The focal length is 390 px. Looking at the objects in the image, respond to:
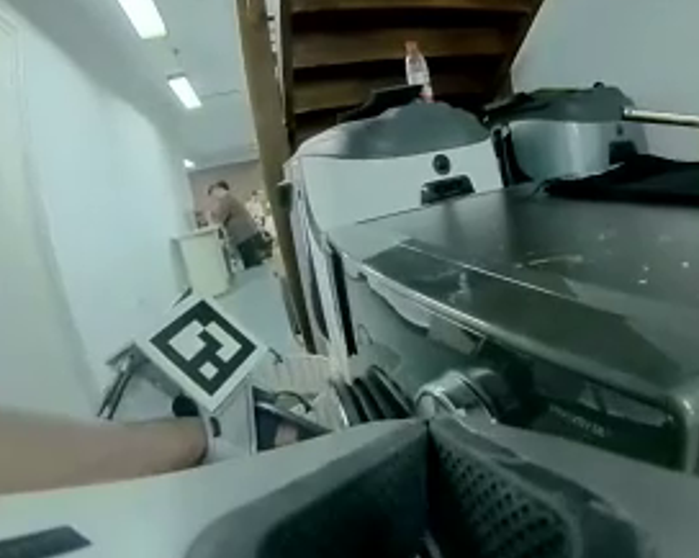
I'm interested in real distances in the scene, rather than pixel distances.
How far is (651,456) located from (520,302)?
0.307 ft

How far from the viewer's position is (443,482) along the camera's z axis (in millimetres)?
99

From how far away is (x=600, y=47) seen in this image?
48.33 inches

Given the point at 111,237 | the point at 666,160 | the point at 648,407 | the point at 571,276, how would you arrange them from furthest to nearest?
1. the point at 111,237
2. the point at 666,160
3. the point at 571,276
4. the point at 648,407

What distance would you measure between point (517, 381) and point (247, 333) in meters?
0.187

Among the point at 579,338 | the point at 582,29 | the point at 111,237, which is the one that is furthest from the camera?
the point at 111,237

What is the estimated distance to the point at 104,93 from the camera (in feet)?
9.489

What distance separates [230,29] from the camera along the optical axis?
120.19 inches

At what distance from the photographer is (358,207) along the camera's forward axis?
91.3cm

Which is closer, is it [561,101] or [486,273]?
[486,273]

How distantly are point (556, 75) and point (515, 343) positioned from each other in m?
1.925

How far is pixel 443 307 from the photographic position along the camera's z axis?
19.5cm

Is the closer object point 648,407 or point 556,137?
point 648,407

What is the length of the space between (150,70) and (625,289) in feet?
15.383

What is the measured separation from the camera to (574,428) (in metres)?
0.117

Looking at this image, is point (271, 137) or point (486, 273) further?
point (271, 137)

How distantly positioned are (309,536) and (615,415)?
91 mm

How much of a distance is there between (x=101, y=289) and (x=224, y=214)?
6.487 ft

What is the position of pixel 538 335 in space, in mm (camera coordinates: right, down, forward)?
(70, 23, 136)

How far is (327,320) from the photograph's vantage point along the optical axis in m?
1.144

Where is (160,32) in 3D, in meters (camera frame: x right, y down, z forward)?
(-1.399, -1.656, 2.358)

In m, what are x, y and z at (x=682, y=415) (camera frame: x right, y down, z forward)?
(0.085, 0.040, 0.078)

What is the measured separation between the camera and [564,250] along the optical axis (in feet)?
0.740
